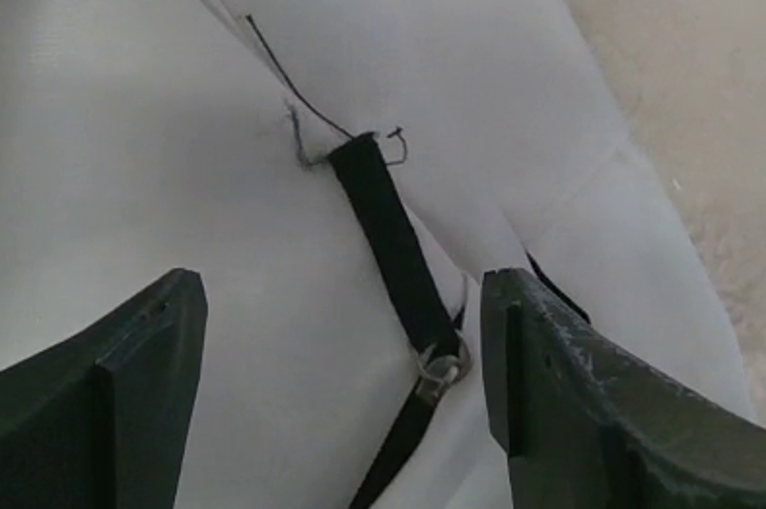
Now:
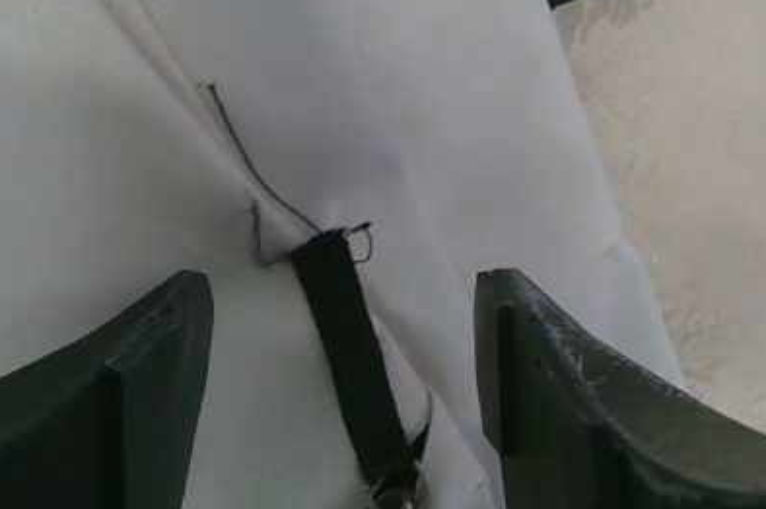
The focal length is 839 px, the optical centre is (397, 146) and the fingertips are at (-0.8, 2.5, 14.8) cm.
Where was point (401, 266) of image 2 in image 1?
[431, 171]
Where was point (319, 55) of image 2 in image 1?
out of view
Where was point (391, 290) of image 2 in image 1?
[423, 190]
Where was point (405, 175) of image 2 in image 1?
[425, 89]
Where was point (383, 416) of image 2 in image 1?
[426, 298]
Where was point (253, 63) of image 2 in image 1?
out of view
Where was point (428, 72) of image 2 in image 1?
[433, 0]
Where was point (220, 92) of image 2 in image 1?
[257, 21]
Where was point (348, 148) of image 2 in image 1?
[372, 66]
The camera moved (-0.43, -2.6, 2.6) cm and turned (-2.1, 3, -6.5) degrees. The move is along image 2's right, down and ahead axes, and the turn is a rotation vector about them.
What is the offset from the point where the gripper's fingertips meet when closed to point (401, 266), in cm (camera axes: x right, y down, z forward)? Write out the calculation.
Same point in image 1: (431, 171)
Lens distortion: small
With the camera's turn undone = (431, 171) rotated by (2.1, -3, 6.5) degrees = (386, 141)
Shift in y = 141 − 266 = -125 px
Pixels from centre = 141 − 146 = -5 px
Depth = (focal length × move down − pixels from centre × move ahead) ÷ shift = (839 × (-2.6) − (-5) × 2.6) ÷ (-125) = (-2181.4 − (-13)) ÷ (-125) = -2168.4 ÷ (-125) = 17.3 cm
Right of the camera = (x − centre x) × depth ÷ focal length = (401 − 397) × 17.3 ÷ 839 = 0.1 cm
Down from the camera = (y − centre y) × depth ÷ focal length = (266 − 146) × 17.3 ÷ 839 = 2.5 cm
Offset = (right, down, depth) − fingertips = (0.1, 2.5, 17.3) − (-0.8, 2.5, 14.8) = (0.9, 0.0, 2.5) cm
If I closed now, would that point be between the fingertips? no
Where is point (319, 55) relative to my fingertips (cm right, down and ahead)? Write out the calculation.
Same point in image 1: out of view, so can't triangulate
Depth by eye ≈ 15.0 cm
Right of the camera = (x − centre x) × depth ÷ focal length = (319 − 397) × 15.0 ÷ 839 = -1.4 cm
Down from the camera = (y − centre y) × depth ÷ focal length = (55 − 146) × 15.0 ÷ 839 = -1.6 cm
Offset = (right, down, depth) − fingertips = (-1.4, -1.6, 15.0) − (-0.8, 2.5, 14.8) = (-0.6, -4.1, 0.2) cm
If I closed now, would that point be between the fingertips? no
